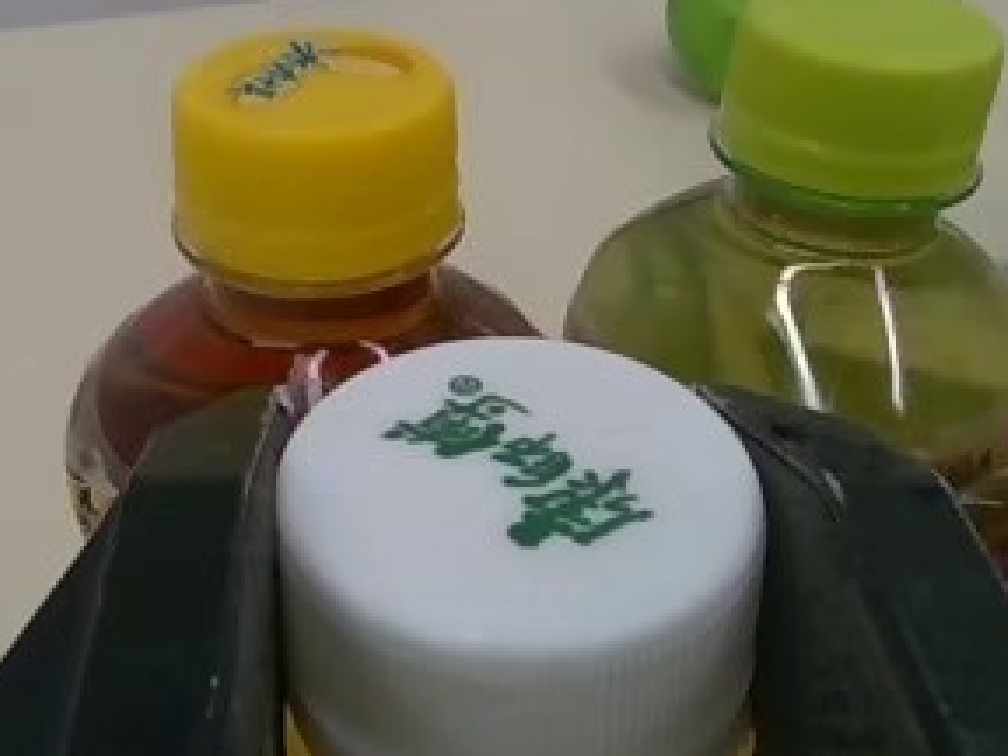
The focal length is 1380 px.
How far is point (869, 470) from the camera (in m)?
0.08
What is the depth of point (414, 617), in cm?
7.6
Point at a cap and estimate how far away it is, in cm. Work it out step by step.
Pixel: (523, 523)
Opposite edges: (285, 602), (757, 602)
Size in the image = 757 - 285 = 472 px
Actual size ≈ 2.8 cm
Depth = focal length * actual size / size in the image = 1380 * 2.8 / 472 = 8.2 cm
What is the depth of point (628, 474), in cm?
8.6
